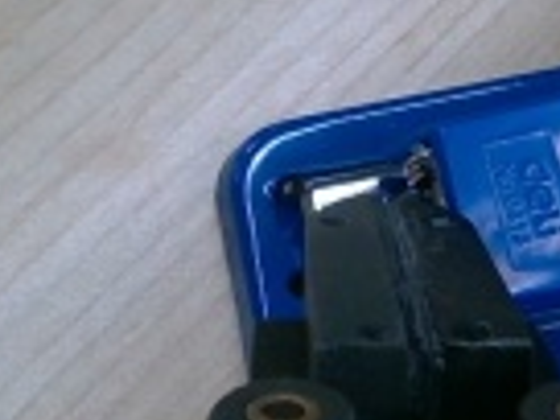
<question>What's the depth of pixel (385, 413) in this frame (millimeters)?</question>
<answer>78 millimeters</answer>
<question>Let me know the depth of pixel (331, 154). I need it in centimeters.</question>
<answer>11.7 centimeters</answer>
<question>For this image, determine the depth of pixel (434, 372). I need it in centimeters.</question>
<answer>7.7 centimeters</answer>
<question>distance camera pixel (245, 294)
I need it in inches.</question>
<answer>4.7 inches</answer>
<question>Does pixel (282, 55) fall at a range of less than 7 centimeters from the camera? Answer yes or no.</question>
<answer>no</answer>
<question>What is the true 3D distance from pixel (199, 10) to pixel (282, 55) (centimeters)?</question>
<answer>1.5 centimeters</answer>
